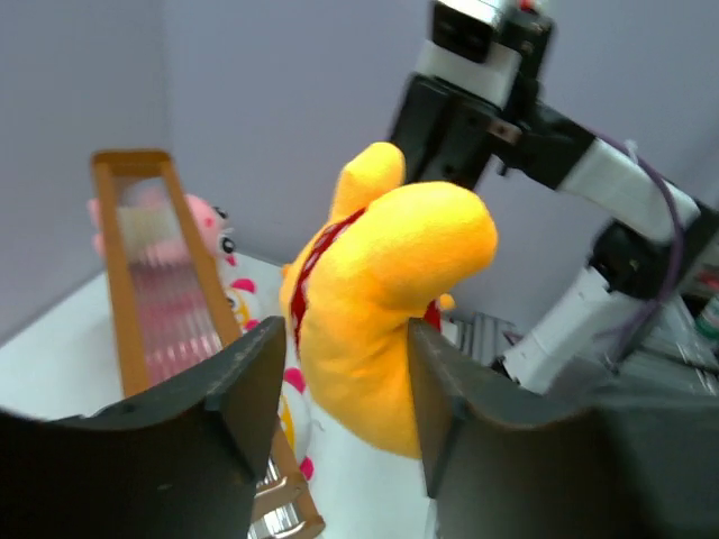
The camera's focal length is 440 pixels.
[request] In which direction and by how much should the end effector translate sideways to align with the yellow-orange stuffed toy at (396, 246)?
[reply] Close to 1.6 centimeters to the right.
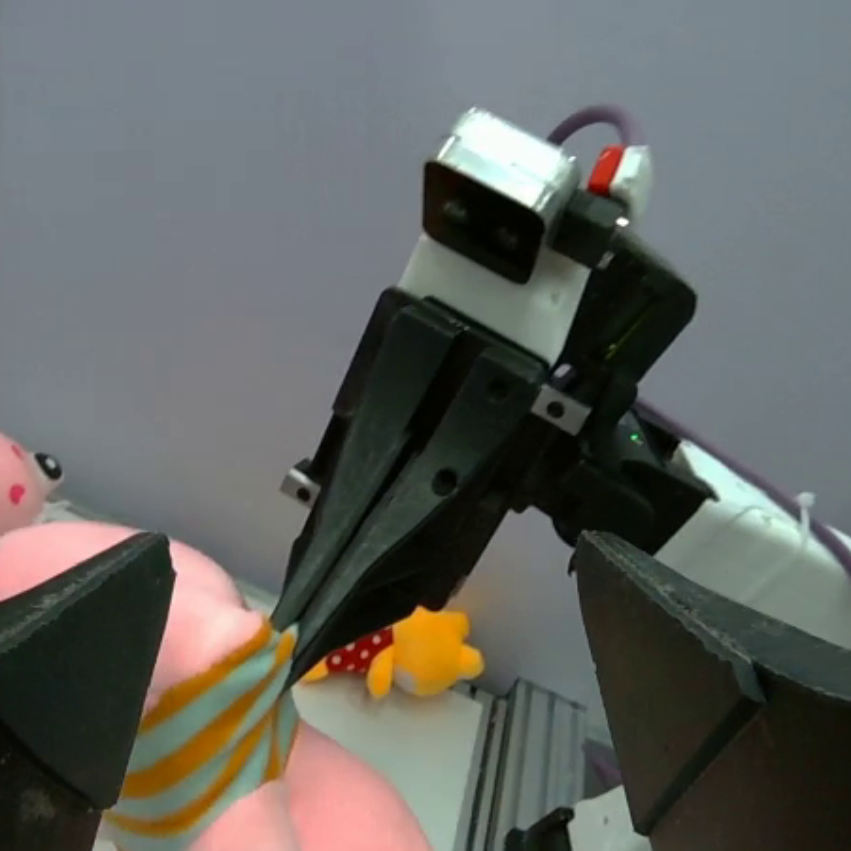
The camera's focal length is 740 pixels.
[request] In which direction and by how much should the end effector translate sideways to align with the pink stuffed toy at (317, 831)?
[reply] Close to 1.6 centimeters to the left.
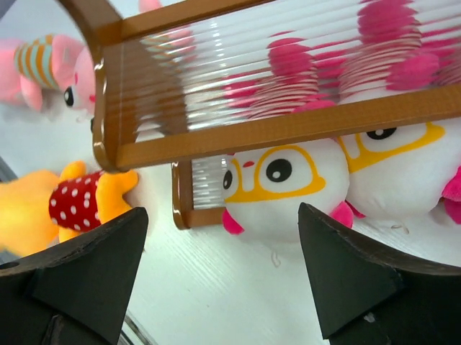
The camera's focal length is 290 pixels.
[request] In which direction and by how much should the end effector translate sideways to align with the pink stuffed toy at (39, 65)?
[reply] Close to 27.3 centimeters to the left.
